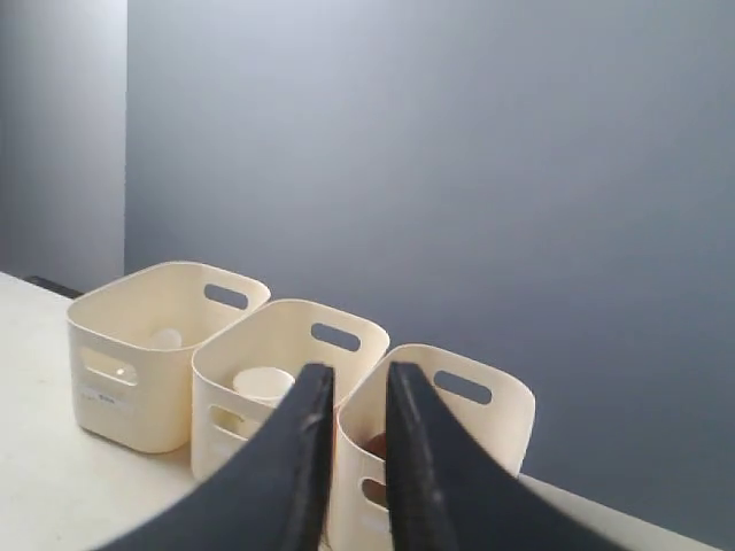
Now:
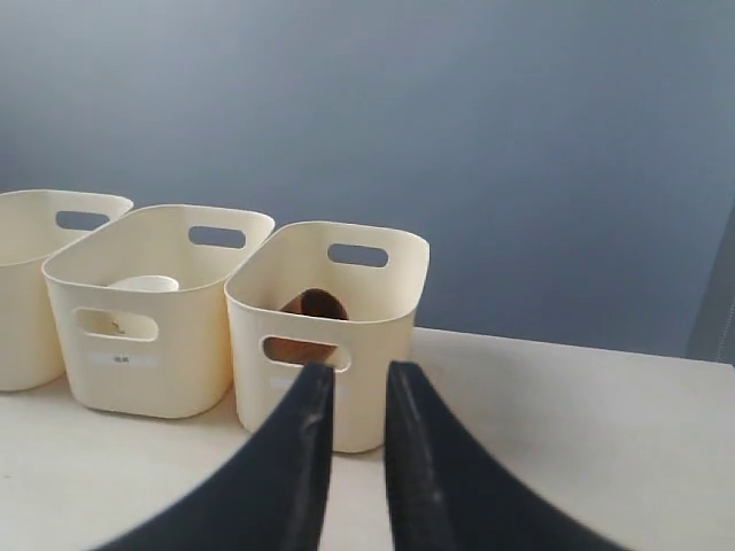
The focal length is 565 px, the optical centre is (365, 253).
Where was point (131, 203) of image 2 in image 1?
[268, 293]
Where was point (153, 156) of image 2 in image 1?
[291, 232]
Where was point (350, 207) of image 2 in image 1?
[462, 313]
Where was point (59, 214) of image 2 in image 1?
[207, 286]
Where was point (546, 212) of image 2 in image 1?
[665, 362]
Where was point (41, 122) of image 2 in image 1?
[206, 186]
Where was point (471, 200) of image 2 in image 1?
[586, 333]
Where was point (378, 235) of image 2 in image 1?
[483, 373]
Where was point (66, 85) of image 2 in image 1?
[232, 160]
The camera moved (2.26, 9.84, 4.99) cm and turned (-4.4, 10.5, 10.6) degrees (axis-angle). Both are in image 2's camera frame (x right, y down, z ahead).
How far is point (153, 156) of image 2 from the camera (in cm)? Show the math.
Same point in image 1: (291, 232)
Lens distortion: small
Without the rotation = (291, 232) rotated by (4.4, -10.5, -10.6) degrees = (175, 211)
Shift in y = 211 - 156 = 55 px
Pixels from centre = 211 - 253 = -42 px
Depth = (focal length × move down - pixels from centre × move ahead) / shift = (565 × 9.84 - (-42) × 4.99) / 55 = (5559.6 - (-209.58)) / 55 = 5769.18 / 55 = 104.9 cm
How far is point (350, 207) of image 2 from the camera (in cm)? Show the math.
Same point in image 1: (462, 313)
Lens distortion: small
Without the rotation = (462, 313) rotated by (4.4, -10.5, -10.6) degrees = (363, 260)
Shift in y = 260 - 207 = 53 px
Pixels from centre = 260 - 253 = 7 px
Depth = (focal length × move down - pixels from centre × move ahead) / shift = (565 × 9.84 - 7 × 4.99) / 53 = (5559.6 - 34.93) / 53 = 5524.67 / 53 = 104.2 cm
